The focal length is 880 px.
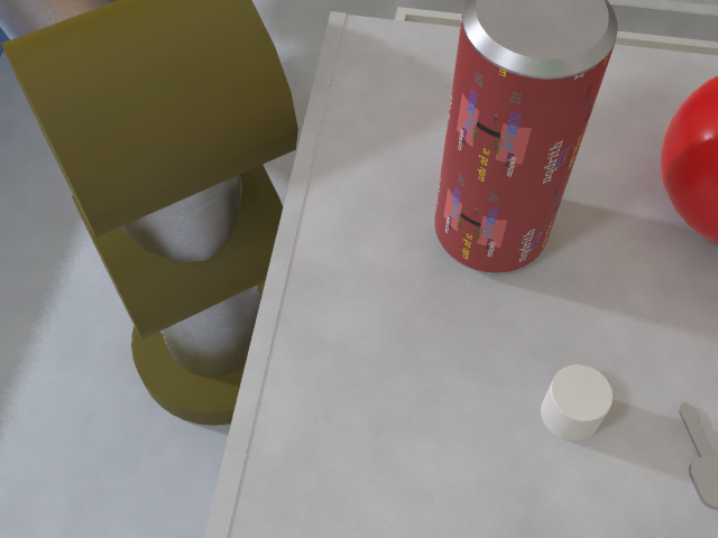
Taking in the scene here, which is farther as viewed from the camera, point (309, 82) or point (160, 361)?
point (309, 82)

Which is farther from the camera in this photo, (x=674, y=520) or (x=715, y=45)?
(x=715, y=45)

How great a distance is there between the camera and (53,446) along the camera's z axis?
2.335ft

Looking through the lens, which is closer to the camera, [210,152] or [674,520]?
[674,520]

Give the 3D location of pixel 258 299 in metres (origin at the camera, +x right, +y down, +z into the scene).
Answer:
(-0.078, 0.024, 0.686)

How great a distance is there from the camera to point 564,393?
347 millimetres

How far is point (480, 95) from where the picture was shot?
309 mm

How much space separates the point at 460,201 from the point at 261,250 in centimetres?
23.3

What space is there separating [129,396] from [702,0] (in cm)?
74.4

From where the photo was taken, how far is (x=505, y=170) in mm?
334

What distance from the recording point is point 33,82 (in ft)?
1.319

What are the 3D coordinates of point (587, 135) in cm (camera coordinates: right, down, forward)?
(11.5, -6.7, 44.4)

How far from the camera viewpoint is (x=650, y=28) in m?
0.762

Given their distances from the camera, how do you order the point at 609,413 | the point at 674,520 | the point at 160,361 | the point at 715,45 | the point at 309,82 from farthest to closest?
1. the point at 309,82
2. the point at 715,45
3. the point at 160,361
4. the point at 609,413
5. the point at 674,520

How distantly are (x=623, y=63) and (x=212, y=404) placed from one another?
1.321 feet

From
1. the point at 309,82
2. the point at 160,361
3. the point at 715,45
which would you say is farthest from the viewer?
the point at 309,82

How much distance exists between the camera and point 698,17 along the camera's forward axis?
74.4 centimetres

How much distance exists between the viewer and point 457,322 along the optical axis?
0.389 metres

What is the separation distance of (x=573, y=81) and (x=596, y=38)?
16 mm

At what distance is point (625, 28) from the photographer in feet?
2.512

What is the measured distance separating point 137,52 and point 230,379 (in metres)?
0.348

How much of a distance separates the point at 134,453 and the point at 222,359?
4.38 inches

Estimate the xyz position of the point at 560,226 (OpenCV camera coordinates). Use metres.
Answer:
(0.095, -0.020, 0.415)
